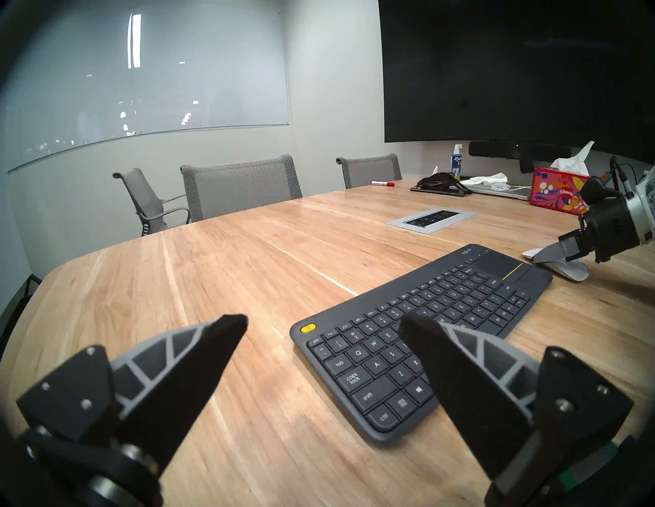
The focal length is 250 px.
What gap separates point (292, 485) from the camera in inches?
5.14

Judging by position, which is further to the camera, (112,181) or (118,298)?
(112,181)

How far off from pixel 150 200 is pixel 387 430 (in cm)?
181.3

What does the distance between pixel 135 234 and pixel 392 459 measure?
2.693m

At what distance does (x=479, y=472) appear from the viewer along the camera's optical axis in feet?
0.403

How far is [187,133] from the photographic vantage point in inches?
83.83

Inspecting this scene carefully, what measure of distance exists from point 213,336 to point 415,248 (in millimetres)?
430

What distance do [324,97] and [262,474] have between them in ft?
8.155

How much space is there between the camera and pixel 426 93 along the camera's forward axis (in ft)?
4.131

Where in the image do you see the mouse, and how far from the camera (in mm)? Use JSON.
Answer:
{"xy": [567, 270], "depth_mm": 314}

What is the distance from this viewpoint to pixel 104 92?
160.6cm

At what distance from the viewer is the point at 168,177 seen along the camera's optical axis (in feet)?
7.027

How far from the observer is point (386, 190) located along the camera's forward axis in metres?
1.043

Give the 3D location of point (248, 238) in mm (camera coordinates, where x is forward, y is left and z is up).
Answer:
(572, 184, 32)

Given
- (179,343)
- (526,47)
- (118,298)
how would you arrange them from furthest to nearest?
(526,47), (118,298), (179,343)

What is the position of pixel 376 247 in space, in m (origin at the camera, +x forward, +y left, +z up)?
(0.472, -0.095, 0.009)

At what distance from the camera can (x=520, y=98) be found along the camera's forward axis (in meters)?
0.907

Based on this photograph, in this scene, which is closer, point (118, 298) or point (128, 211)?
point (118, 298)
